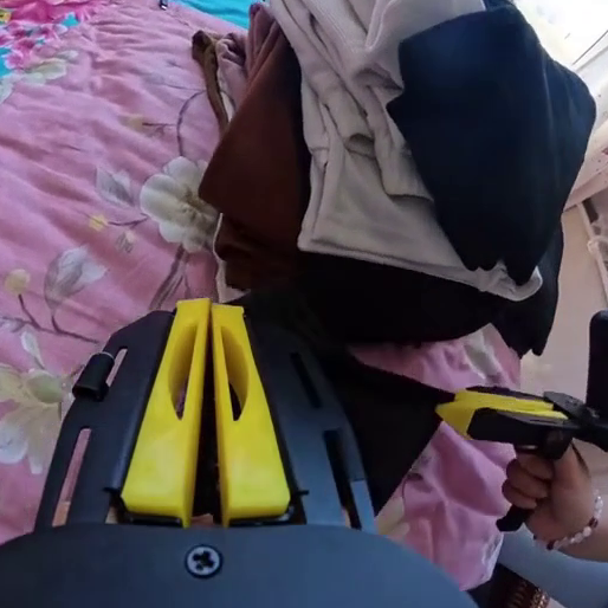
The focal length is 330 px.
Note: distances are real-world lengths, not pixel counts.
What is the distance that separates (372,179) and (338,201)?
2.9 centimetres

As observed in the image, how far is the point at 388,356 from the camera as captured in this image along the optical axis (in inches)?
13.49

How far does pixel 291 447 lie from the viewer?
7.4 centimetres

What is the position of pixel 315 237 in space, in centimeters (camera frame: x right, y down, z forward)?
(0.8, -4.5, 22.3)

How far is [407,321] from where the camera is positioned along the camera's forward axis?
28.8 centimetres

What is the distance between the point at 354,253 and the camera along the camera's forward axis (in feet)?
0.78

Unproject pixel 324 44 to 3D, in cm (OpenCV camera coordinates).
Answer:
(2.6, -18.6, 20.2)

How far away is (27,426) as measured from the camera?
5.81 inches

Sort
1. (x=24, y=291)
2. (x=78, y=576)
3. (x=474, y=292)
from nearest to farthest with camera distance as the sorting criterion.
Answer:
(x=78, y=576) → (x=24, y=291) → (x=474, y=292)

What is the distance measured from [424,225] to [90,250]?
9.68 inches

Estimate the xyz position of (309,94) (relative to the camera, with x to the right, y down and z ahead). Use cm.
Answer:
(1.2, -16.4, 23.4)

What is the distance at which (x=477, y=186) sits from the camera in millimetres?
198

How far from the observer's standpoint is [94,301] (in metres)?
0.20

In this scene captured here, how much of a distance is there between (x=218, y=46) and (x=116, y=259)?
31.0cm

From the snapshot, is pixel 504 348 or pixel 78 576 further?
pixel 504 348

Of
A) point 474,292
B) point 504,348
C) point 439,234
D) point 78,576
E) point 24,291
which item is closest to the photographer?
point 78,576

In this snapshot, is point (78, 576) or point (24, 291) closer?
point (78, 576)

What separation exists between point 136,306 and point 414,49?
23.6 cm

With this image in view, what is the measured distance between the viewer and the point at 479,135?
17.3 cm

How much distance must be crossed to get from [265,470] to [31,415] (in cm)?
18.0

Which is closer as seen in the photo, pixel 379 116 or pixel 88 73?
pixel 379 116

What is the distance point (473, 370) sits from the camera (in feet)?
1.39

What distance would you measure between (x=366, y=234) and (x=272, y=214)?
2.69 inches
